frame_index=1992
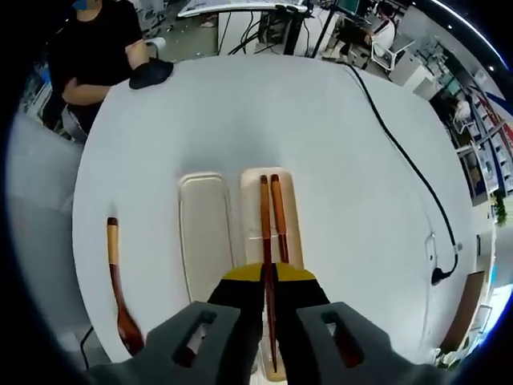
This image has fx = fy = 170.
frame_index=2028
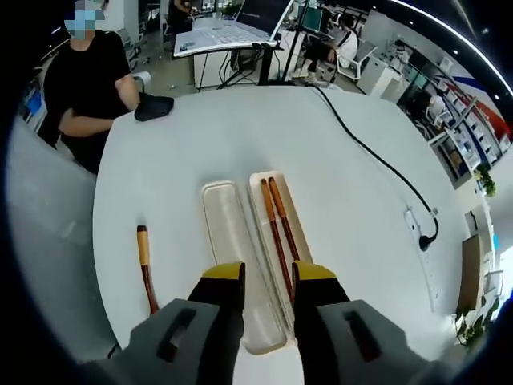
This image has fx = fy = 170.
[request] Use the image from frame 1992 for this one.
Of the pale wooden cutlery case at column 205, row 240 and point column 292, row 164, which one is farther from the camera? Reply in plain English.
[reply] Of point column 292, row 164 and the pale wooden cutlery case at column 205, row 240, the one with the larger depth is point column 292, row 164.
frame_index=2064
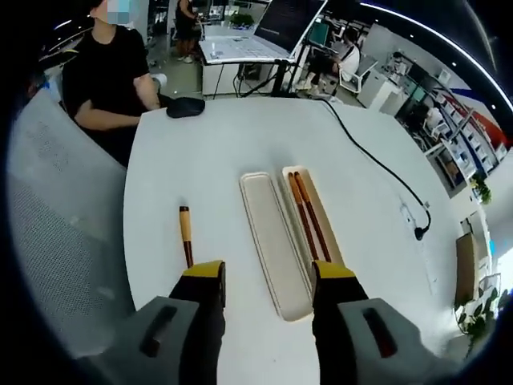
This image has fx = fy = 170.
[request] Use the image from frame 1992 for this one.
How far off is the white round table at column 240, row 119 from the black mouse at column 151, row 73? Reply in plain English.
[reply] Straight-line distance, the black mouse at column 151, row 73 to the white round table at column 240, row 119: 8.3in.
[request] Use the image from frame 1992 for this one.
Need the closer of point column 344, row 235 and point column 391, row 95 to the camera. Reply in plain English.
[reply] Checking point column 344, row 235 against point column 391, row 95, the one with less depth is point column 344, row 235.
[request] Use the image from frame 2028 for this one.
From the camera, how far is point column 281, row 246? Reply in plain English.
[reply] The camera sees point column 281, row 246 at a depth of 7.7in.
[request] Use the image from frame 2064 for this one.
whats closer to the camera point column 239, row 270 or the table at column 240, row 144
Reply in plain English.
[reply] Between the table at column 240, row 144 and point column 239, row 270, the nearer to the camera turns out to be point column 239, row 270.
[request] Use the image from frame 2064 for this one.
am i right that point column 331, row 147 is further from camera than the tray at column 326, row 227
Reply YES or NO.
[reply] YES
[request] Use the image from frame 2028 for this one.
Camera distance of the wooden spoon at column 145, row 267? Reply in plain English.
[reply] The distance between the lens and the wooden spoon at column 145, row 267 is 6.5in.
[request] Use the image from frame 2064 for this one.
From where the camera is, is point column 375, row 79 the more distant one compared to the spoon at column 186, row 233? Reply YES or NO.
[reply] YES
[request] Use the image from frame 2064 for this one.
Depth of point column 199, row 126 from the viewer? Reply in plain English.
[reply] Seen from the camera, point column 199, row 126 lies at a depth of 13.8in.
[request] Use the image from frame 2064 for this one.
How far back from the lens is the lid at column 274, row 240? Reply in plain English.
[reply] From where the picture was taken, the lid at column 274, row 240 is about 9.5in away.
